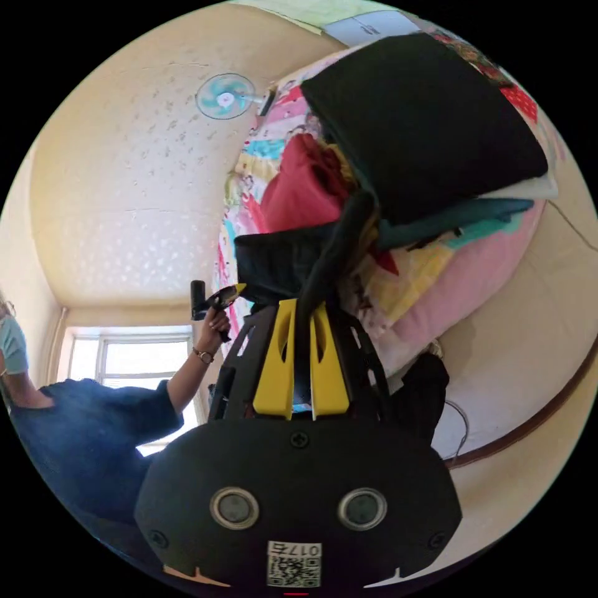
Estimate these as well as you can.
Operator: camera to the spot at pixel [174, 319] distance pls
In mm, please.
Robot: 1827 mm
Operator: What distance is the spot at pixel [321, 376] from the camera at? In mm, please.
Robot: 70 mm
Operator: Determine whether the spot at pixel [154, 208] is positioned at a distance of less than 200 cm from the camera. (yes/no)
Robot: yes
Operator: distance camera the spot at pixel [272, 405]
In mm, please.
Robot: 60 mm
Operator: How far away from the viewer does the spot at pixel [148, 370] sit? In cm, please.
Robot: 151.1 cm
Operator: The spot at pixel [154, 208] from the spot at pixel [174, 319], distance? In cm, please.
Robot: 131.3 cm
